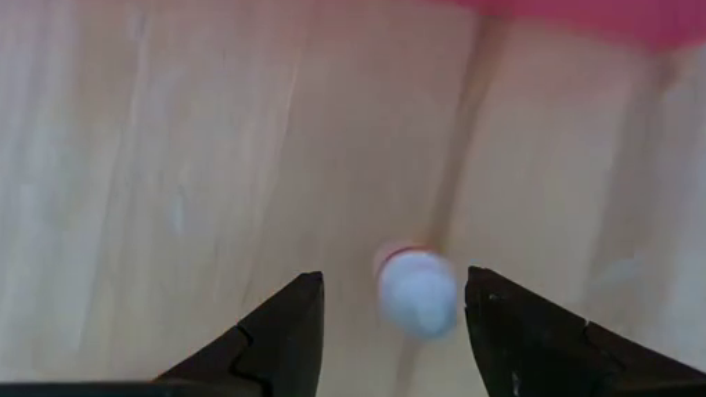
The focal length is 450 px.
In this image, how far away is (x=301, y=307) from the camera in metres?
0.08

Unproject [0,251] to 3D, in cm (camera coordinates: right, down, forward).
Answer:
(-10.6, 1.6, 13.2)

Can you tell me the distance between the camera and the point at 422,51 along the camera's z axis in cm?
13.2

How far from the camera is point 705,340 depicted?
5.21 inches

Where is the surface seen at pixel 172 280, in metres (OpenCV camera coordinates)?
(-0.054, 0.024, 0.132)

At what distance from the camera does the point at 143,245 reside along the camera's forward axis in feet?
0.43

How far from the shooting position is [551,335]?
70 millimetres

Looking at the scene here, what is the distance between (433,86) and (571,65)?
0.134 ft

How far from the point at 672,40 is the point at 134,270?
0.17 m

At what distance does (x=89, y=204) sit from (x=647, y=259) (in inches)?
6.56

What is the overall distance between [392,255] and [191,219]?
0.197 ft

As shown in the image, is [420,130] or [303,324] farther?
[420,130]

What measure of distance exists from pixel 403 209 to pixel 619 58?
78mm

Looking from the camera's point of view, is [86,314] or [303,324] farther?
[86,314]

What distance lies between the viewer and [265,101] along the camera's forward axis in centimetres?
13.2

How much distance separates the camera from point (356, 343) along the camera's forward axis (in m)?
0.13

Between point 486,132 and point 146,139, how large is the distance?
0.331 feet

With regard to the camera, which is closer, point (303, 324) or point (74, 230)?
point (303, 324)

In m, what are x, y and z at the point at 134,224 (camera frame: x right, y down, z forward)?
(-0.065, 0.008, 0.132)

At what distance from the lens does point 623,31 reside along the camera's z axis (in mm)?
132

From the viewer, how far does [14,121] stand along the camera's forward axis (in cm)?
13.2
